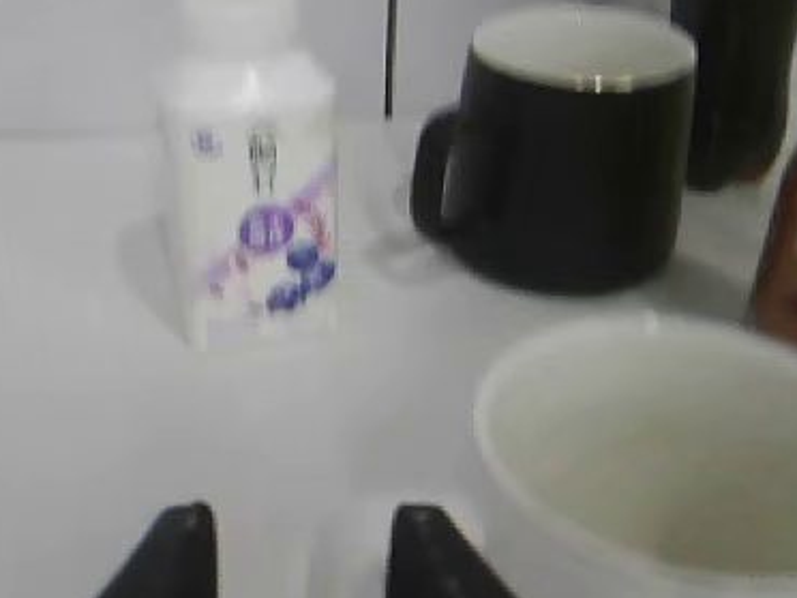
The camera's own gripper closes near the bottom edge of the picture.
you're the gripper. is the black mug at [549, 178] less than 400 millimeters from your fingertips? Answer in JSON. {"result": true}
